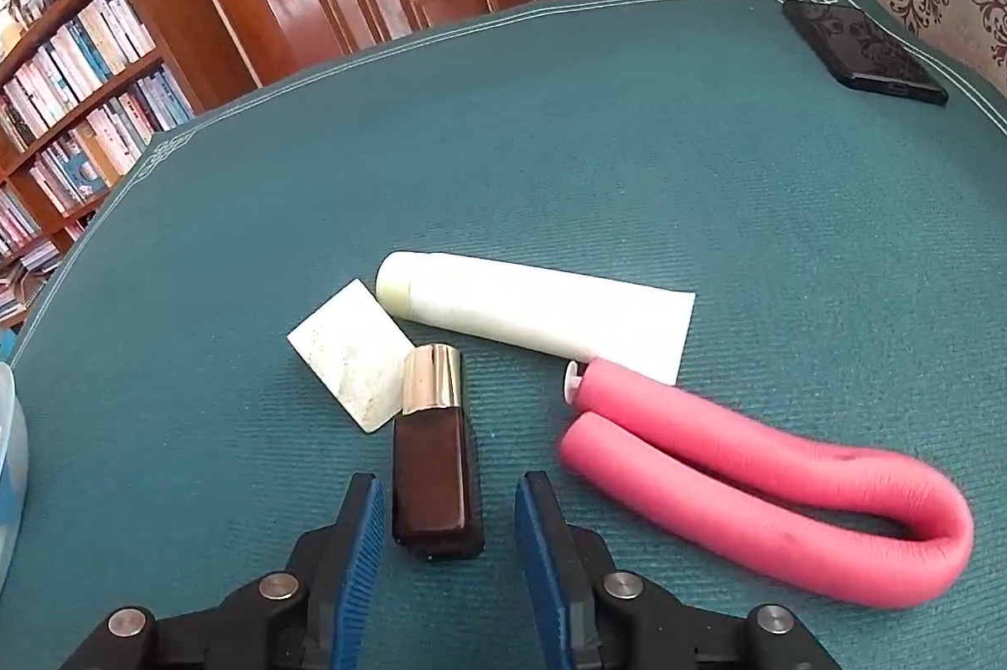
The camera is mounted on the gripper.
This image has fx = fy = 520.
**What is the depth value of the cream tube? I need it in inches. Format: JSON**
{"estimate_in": 5.6}

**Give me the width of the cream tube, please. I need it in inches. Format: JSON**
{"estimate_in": 1.0}

